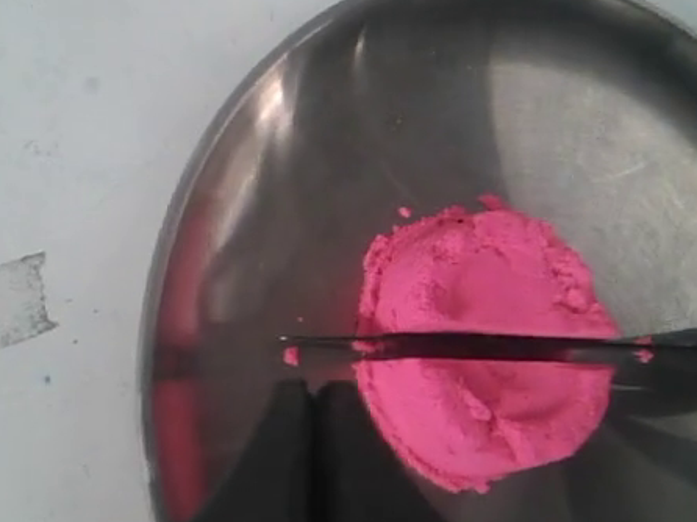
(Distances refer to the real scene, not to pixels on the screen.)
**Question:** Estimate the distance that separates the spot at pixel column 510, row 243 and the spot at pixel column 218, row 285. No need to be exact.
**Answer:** 8 centimeters

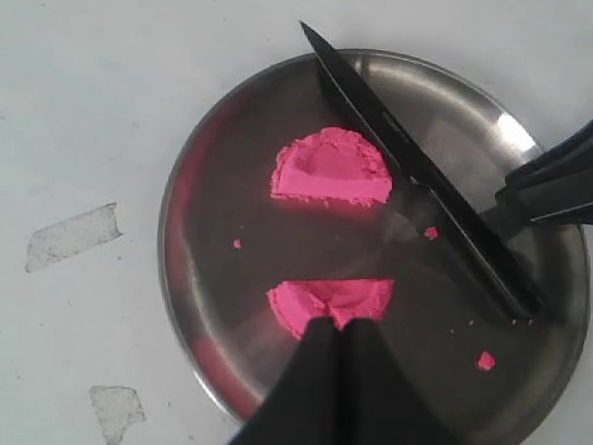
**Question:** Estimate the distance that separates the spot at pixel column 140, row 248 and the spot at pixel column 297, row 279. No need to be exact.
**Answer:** 9 centimeters

